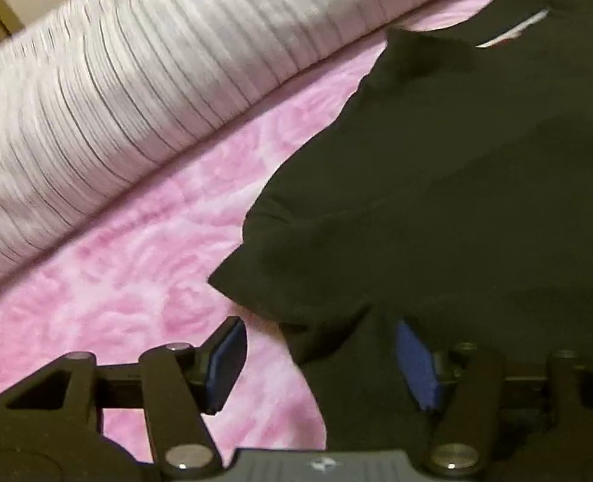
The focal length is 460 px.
If I'm looking through this camera, how far away is the spot at pixel [256, 115]? Use inches. Digits only. -> 13.8
What's the camera depth reading for the spot at pixel [286, 181]? Use inches. Digits only. -> 10.6
Estimate the distance that separates the spot at pixel [388, 248] and the spot at pixel [273, 188]. Use inches. Digits only. -> 3.5
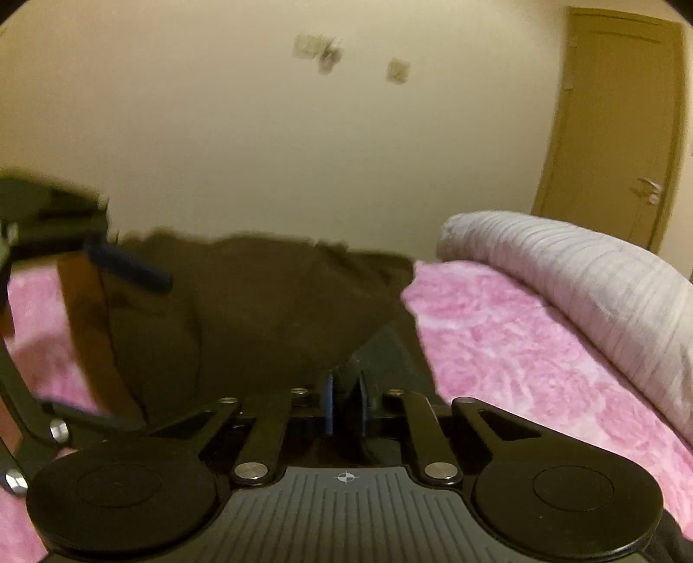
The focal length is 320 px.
If I'm looking through this camera, how far away is the spot at pixel [616, 291]? Use inches. Digits only. -> 12.3
What's the camera depth reading for the spot at pixel [426, 452]? Use inches. Digits only. -> 2.4
Estimate the distance that separates the spot at pixel [179, 428] and the spot at pixel [448, 456]. Use inches. Digits only. -> 2.5
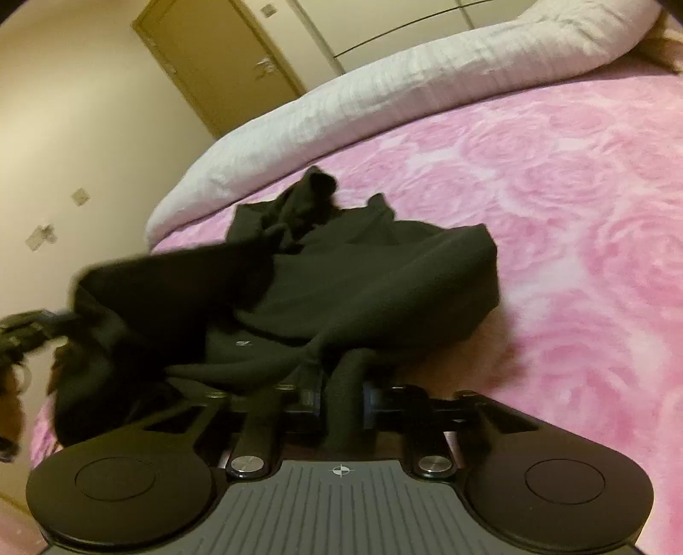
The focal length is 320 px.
If I'm looking through this camera, how far away is the spot at pixel [288, 173]? Use inches. Digits only. -> 25.8
What's the camera depth reading for the spot at pixel [569, 119]? Use inches. Digits only. -> 9.5
Estimate the distance that separates the spot at pixel [288, 173] and the spot at pixel [216, 76]. Use inches. Digits only. -> 64.1
